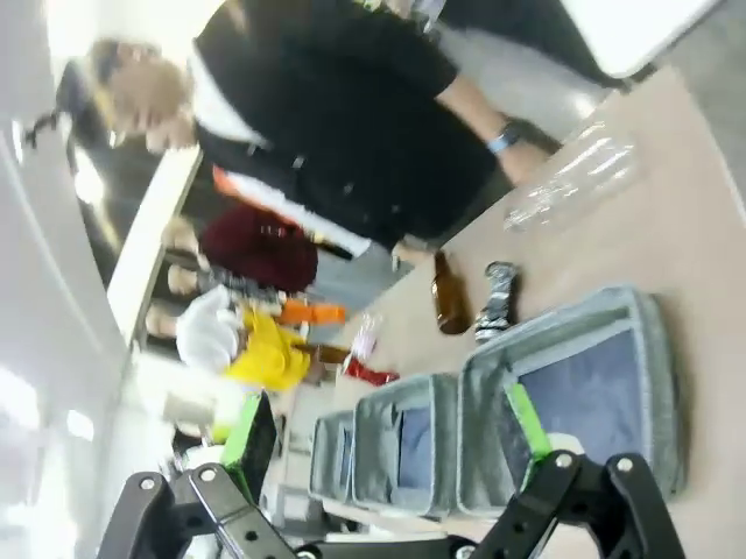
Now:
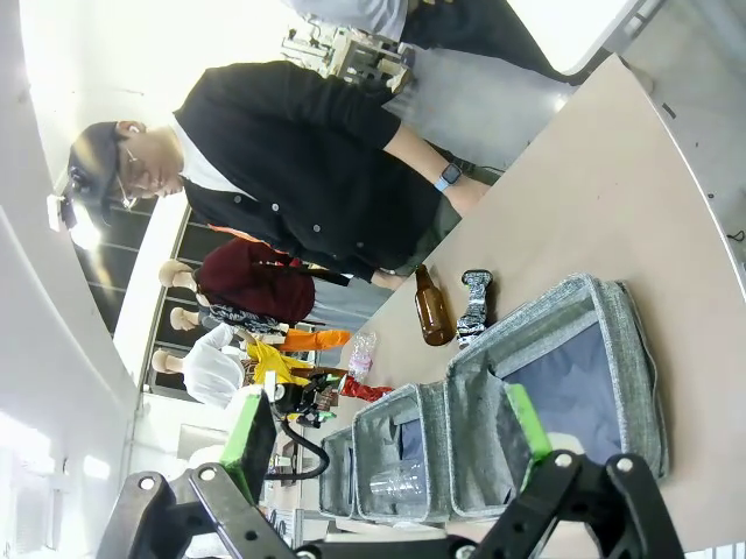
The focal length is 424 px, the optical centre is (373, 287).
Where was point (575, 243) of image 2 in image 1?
[608, 250]
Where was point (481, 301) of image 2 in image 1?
[505, 295]
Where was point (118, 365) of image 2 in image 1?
[110, 321]
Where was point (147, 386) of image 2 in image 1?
[137, 345]
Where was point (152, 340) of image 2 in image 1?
[147, 299]
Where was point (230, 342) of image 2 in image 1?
[226, 308]
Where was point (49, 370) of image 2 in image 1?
[42, 323]
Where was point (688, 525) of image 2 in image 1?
[695, 543]
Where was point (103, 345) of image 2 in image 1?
[96, 300]
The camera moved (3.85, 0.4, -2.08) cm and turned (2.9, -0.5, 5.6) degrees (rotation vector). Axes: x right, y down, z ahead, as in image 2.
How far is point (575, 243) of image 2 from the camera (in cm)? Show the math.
In image 1: (608, 250)
Lens distortion: too large to triangulate
Depth ≈ 50.4 cm
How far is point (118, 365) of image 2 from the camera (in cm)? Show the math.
In image 1: (110, 321)
Lens distortion: too large to triangulate
Depth ≈ 431.0 cm
